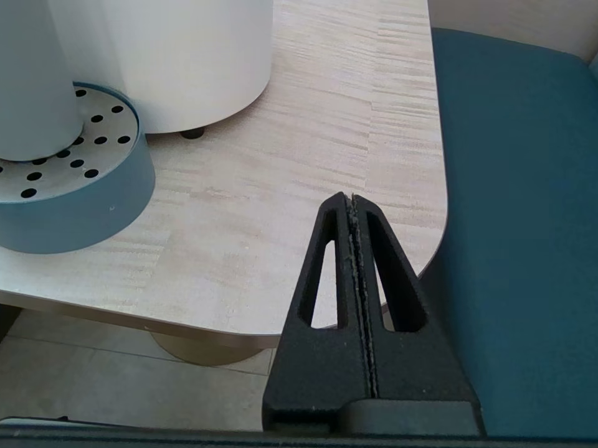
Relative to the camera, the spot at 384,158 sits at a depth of 33.5 cm.
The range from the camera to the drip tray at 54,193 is 22.9 cm.
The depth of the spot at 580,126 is 79.8 cm.
